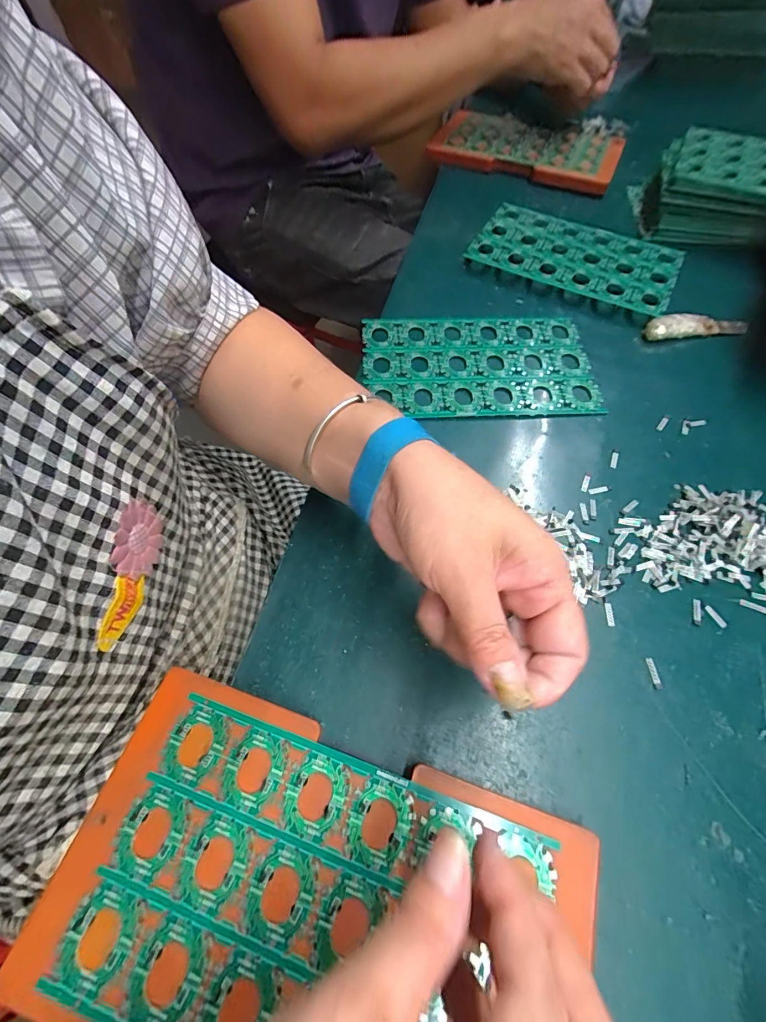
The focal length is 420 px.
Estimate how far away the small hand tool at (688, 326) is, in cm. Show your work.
Opposite edges: (642, 333), (747, 324)
Real size across the view ≈ 10.2 cm
Apparent size = √((747 − 642)² + (333 − 324)²) = 105 px
Distance = focal length × real size ÷ apparent size = 420 × 10.2 ÷ 105 = 40.8 cm
